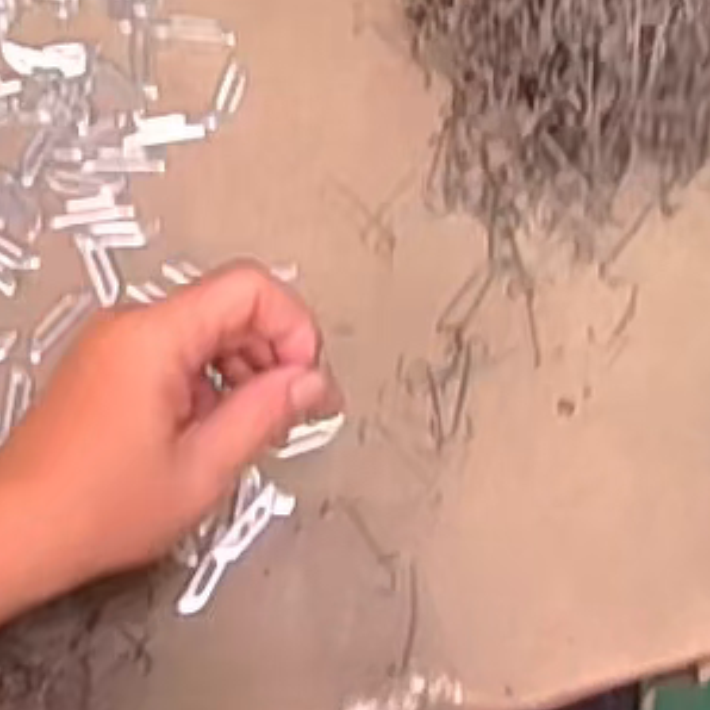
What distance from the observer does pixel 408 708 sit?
505 mm

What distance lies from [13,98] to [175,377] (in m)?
0.24

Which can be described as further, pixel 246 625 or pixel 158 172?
pixel 158 172

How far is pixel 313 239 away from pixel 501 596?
0.17 metres

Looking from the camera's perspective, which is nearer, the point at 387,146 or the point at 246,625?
the point at 246,625

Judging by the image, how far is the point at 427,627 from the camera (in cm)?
51.6

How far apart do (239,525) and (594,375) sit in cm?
15.9

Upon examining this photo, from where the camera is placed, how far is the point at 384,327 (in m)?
0.56

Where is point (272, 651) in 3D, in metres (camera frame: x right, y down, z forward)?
(-0.031, 0.113, 0.509)

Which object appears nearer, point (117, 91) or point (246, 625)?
point (246, 625)

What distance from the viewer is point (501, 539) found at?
20.95 inches

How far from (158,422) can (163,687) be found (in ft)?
0.53

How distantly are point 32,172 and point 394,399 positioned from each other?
18.1 cm

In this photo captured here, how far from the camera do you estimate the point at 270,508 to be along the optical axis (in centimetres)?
52.5

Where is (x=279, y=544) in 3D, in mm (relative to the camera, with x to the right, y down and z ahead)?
(-30, 74, 523)

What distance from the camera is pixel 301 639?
0.51 metres

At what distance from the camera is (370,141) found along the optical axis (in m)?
0.58

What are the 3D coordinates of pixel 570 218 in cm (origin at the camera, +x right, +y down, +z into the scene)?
(9.0, -5.8, 57.8)

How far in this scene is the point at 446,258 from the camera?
0.57 meters

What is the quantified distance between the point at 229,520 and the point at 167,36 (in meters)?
0.22

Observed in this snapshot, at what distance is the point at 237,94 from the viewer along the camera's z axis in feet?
1.90
